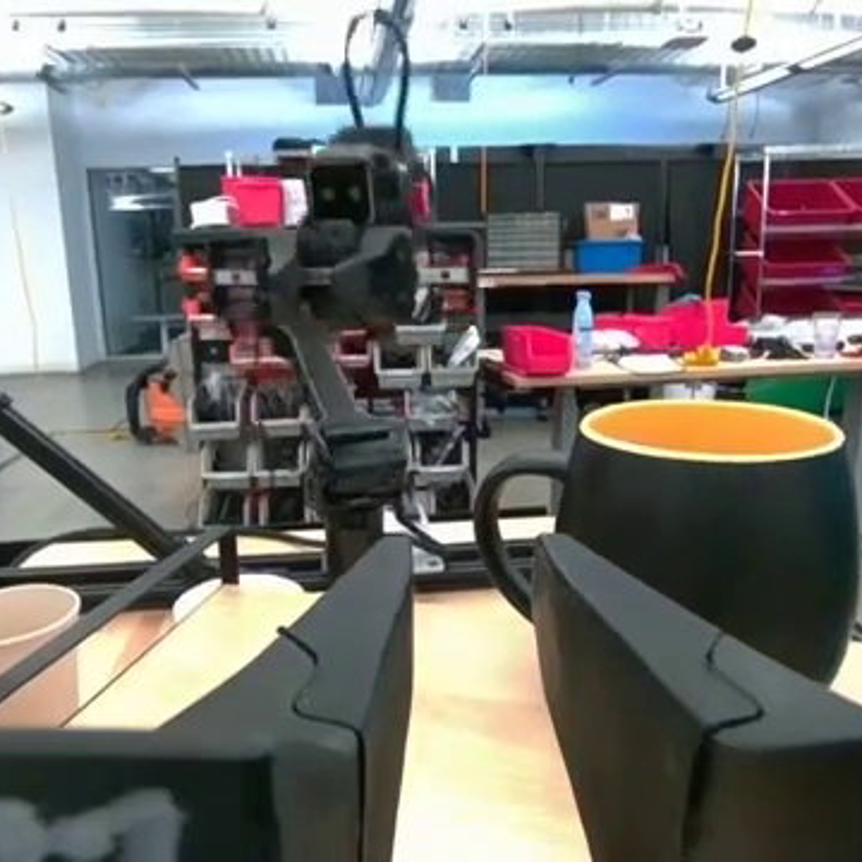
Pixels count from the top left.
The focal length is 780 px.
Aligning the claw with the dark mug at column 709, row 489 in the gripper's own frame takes 8.0 centimetres to the right and 3.8 centimetres down.
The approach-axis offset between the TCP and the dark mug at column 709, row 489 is 10.8 centimetres.
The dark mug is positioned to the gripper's right.
